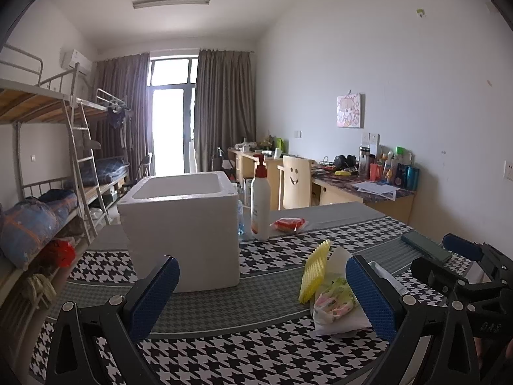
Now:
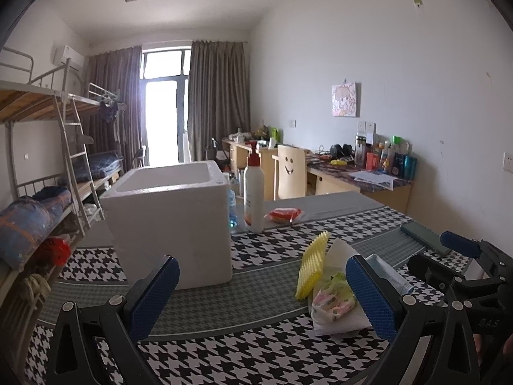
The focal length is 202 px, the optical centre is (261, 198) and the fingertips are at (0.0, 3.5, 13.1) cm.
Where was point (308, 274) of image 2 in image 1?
[311, 279]
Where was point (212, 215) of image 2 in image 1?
[222, 224]
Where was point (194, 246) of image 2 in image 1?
[204, 252]
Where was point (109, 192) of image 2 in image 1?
[126, 199]
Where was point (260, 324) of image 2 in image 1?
[265, 325]
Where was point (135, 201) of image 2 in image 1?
[150, 208]
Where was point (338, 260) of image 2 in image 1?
[338, 267]
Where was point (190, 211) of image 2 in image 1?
[203, 219]
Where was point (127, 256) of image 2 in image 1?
[141, 260]
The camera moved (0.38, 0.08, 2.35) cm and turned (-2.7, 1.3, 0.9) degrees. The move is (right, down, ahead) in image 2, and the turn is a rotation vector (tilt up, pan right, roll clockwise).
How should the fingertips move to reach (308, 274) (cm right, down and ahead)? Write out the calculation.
In image 1: (311, 279)
Lens distortion: small
Corrected for the turn = (311, 279) rotated by (2.7, -1.3, -0.9) degrees = (307, 267)
Shift in y = 267 - 274 = -7 px, too small to triangulate
Estimated depth ≈ 25.2 cm
Right of the camera ≈ 6.3 cm
Down from the camera ≈ 10.2 cm
Offset = (right, down, depth) - fingertips = (6.3, 10.2, 25.2) - (0.0, 3.5, 13.1) = (6.3, 6.7, 12.1) cm
Would closing now pinch that exact spot? no
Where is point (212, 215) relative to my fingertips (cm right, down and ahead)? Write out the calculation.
In image 1: (222, 224)
Lens distortion: small
Corrected for the turn = (222, 224) rotated by (2.7, -1.3, -0.9) degrees = (218, 215)
Shift in x = 218 - 212 = 6 px, too small to triangulate
Estimated depth ≈ 24.5 cm
Right of the camera ≈ -6.1 cm
Down from the camera ≈ 2.1 cm
Offset = (right, down, depth) - fingertips = (-6.1, 2.1, 24.5) - (0.0, 3.5, 13.1) = (-6.1, -1.4, 11.4) cm
Would closing now pinch that exact spot? no
